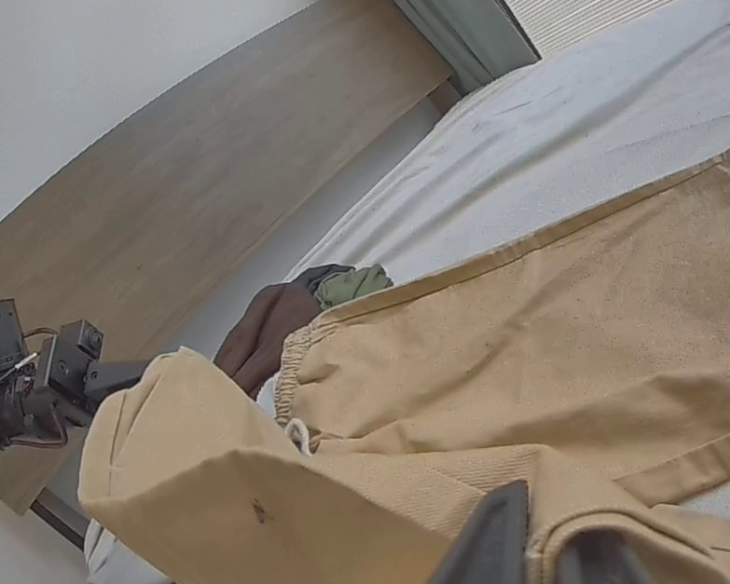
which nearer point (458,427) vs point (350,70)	point (458,427)
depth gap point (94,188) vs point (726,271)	756 mm
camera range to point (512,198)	534 mm
